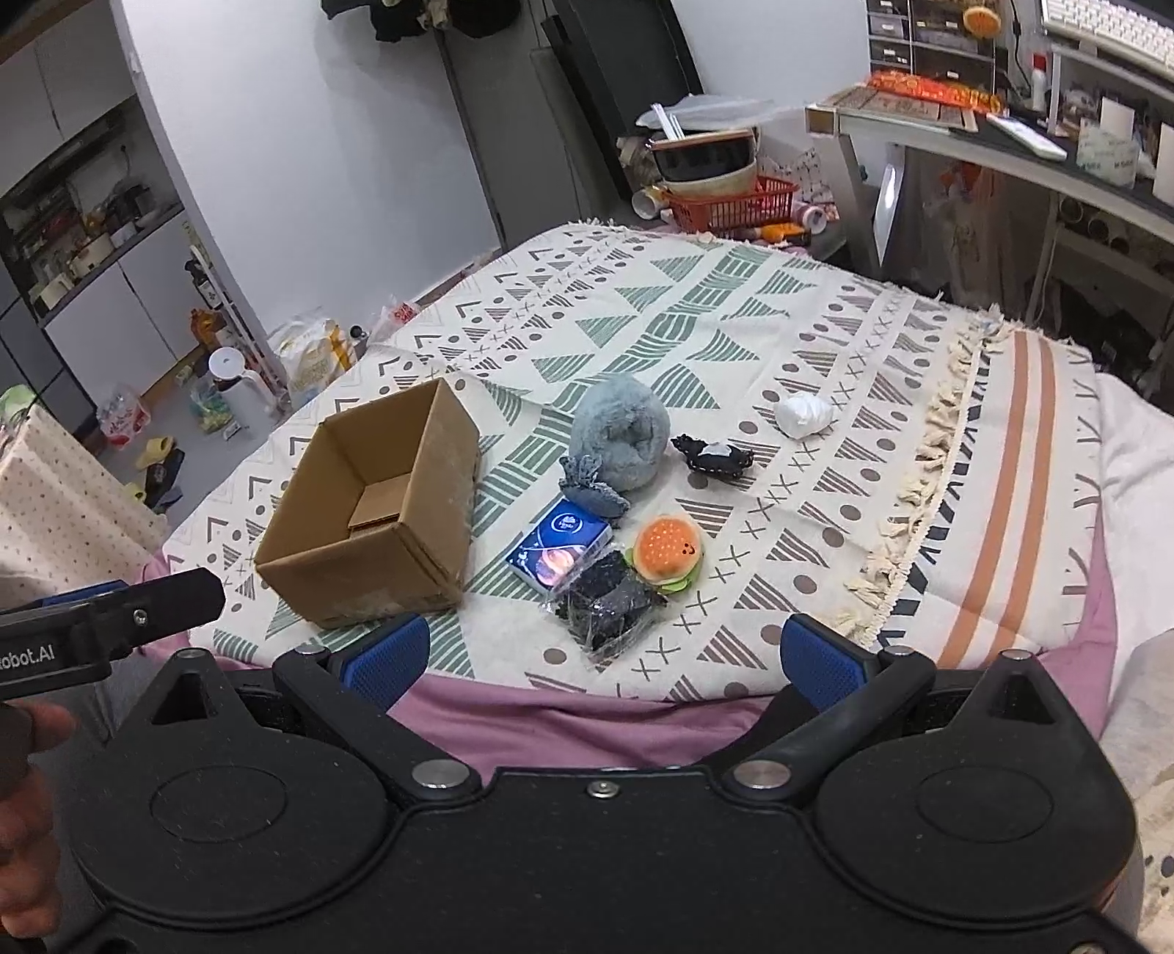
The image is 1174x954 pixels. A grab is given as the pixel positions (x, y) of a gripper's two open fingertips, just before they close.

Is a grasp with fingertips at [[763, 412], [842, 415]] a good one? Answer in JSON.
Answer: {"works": true}

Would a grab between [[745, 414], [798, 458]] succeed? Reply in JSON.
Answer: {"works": false, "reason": "misses"}

